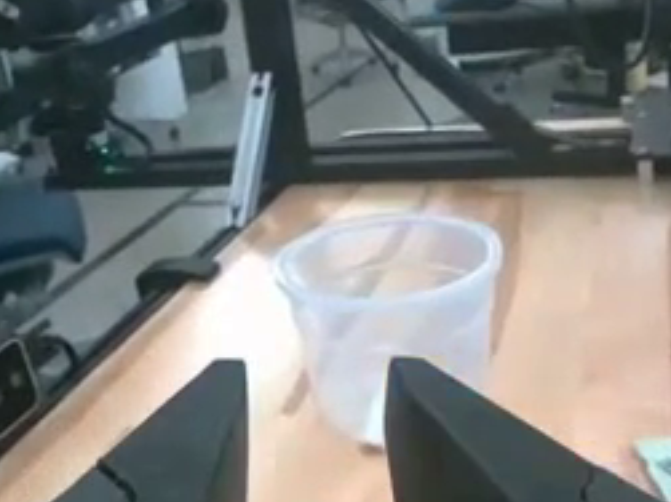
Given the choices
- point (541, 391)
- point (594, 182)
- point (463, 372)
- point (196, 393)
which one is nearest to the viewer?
point (196, 393)

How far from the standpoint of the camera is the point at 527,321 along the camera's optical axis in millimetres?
516

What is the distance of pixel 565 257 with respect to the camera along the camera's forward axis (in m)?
0.60

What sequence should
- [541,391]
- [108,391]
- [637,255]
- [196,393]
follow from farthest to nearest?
[637,255] → [108,391] → [541,391] → [196,393]

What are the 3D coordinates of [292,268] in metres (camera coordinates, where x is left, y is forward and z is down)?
(0.021, 0.411, 0.008)

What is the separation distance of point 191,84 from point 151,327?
4282 mm

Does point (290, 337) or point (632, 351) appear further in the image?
point (290, 337)

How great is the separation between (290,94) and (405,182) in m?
0.13

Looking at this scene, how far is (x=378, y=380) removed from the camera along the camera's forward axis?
15.34 inches

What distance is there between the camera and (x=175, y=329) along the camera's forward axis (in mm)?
560

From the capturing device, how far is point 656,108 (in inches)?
28.69

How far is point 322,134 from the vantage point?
839 mm

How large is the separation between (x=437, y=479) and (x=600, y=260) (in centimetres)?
52.3

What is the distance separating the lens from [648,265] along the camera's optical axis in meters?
0.57

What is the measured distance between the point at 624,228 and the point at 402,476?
1.876 ft

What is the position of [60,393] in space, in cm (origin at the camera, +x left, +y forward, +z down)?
(15.8, 48.5, 8.2)

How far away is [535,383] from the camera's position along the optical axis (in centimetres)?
45.4

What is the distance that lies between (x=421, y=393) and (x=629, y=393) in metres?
0.37

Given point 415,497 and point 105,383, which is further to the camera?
point 105,383

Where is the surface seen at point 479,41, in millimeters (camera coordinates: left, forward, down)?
(-205, 1293, -305)

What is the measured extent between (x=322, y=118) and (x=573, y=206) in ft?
0.82

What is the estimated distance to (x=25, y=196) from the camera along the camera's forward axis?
171.5cm

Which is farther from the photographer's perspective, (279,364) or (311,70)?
(311,70)
